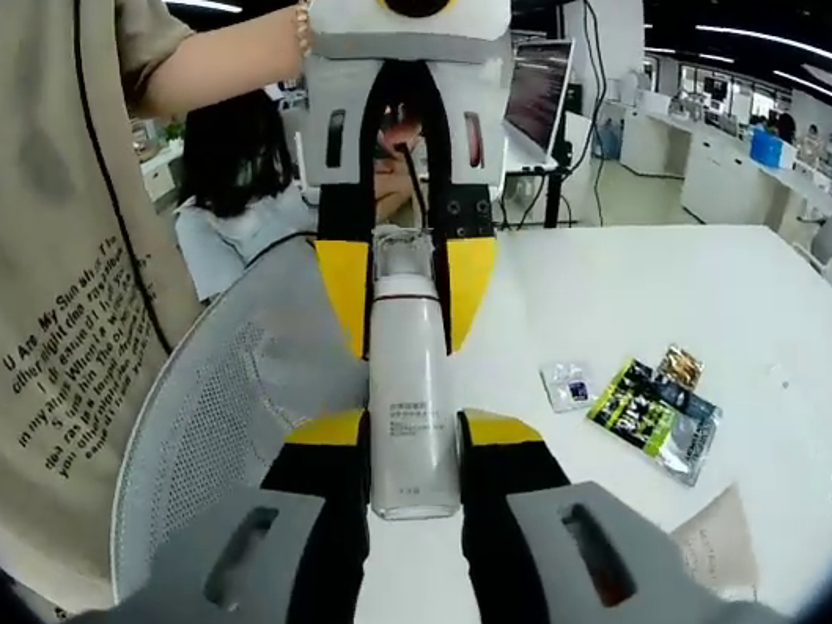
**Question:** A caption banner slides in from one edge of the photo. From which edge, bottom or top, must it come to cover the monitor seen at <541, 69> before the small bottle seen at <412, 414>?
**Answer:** top

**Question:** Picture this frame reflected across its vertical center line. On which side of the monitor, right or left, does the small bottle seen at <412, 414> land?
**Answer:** right

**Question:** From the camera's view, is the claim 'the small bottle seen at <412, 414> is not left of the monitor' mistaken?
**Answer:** yes

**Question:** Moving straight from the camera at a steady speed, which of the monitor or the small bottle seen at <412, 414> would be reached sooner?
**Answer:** the small bottle

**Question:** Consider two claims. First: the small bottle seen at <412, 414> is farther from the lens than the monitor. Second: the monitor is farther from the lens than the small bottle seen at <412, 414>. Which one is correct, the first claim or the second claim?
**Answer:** the second claim

